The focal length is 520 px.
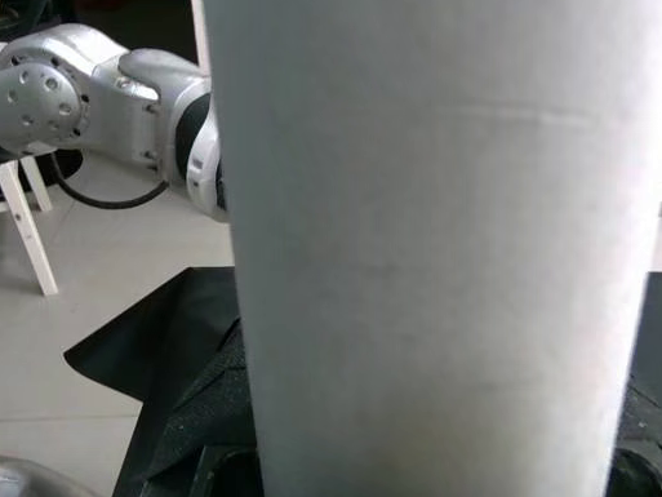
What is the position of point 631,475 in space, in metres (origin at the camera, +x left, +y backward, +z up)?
(-0.036, -0.061, -0.027)

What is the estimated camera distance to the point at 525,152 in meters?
0.041

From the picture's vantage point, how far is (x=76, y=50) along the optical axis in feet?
0.889

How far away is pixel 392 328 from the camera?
4.8 cm

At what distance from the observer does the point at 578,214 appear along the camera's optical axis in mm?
44

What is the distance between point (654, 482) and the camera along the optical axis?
60 mm

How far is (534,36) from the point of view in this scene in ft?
0.124

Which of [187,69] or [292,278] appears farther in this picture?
[187,69]

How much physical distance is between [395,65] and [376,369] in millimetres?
28

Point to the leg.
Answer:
(432, 217)

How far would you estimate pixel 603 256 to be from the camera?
1.82 inches

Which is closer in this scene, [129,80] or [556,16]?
[556,16]

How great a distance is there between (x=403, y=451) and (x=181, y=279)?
0.290 meters

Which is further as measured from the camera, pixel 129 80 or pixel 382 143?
pixel 129 80

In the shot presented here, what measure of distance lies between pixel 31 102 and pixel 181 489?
27.5cm

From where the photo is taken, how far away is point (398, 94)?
40 mm

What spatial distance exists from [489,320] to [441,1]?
0.089 ft

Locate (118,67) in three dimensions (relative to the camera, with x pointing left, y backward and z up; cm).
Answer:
(11.2, -27.4, 9.5)
